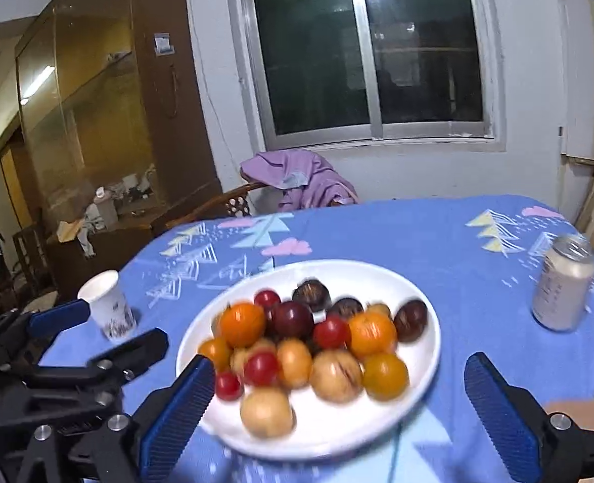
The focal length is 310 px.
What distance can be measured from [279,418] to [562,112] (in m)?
1.535

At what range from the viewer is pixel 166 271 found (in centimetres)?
55.2

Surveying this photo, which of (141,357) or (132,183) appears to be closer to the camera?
(141,357)

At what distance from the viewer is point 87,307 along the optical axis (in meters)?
0.204

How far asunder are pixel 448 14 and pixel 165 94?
1.284 meters

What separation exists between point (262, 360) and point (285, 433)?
0.061 meters

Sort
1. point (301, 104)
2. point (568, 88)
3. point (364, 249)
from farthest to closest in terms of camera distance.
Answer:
point (301, 104) → point (568, 88) → point (364, 249)

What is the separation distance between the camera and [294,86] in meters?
1.422

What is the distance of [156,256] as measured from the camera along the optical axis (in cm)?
62.1

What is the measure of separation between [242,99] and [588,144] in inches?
64.02

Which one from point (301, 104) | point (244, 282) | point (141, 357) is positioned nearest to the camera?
point (141, 357)

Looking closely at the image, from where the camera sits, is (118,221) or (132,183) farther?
(132,183)

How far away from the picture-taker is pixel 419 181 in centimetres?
131.7

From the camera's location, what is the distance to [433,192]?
1312 mm

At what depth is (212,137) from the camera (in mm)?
1488

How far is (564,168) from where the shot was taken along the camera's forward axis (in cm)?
100.0

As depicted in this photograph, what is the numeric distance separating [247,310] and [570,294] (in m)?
0.312

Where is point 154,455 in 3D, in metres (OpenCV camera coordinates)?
(-0.040, 0.054, 0.062)

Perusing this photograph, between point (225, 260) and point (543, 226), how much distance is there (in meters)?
0.551

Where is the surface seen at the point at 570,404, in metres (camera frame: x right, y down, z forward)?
(0.221, 0.132, 0.154)

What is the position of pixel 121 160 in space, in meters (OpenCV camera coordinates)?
(-0.851, -0.398, 1.296)

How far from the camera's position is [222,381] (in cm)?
25.3

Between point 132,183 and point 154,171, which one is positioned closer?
point 154,171
